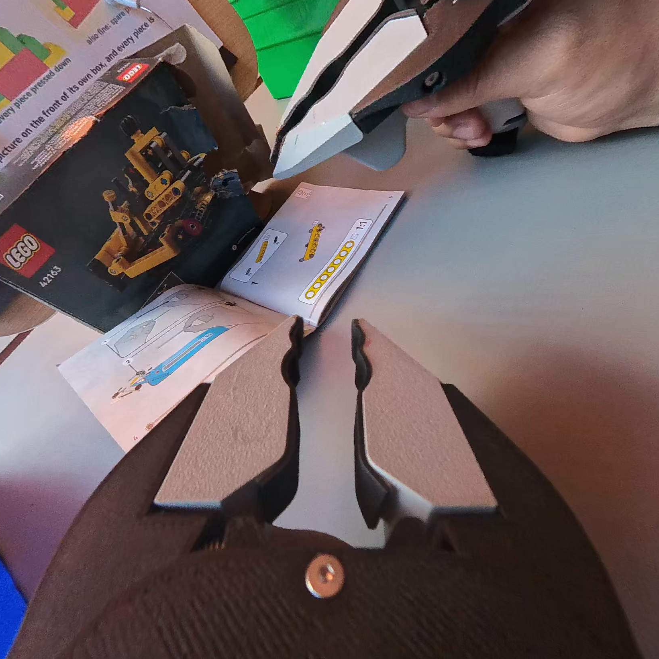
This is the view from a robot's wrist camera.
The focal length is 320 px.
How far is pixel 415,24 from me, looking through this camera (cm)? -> Close to 14.4 centimetres.
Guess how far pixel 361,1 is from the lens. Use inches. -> The depth is 6.6 inches.
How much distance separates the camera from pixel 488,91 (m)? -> It's roughly 0.168 metres from the lens.
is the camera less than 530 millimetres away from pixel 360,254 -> yes
